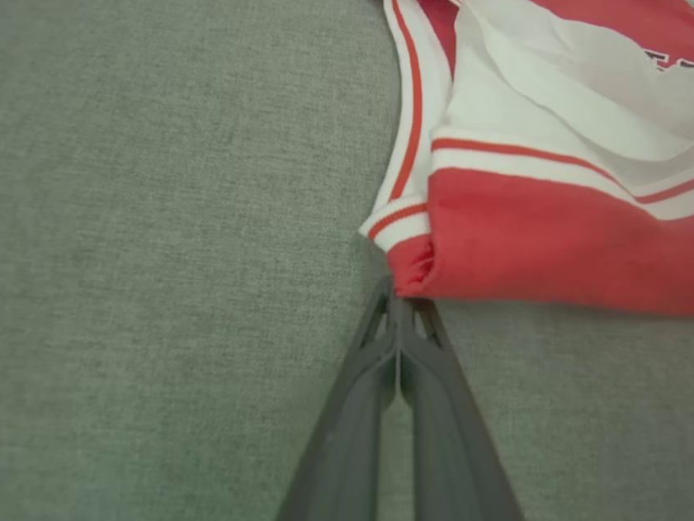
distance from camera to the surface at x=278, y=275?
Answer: about 12.4 centimeters
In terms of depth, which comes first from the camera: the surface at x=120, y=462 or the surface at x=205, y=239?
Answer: the surface at x=120, y=462
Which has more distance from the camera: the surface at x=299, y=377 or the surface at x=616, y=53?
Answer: the surface at x=616, y=53
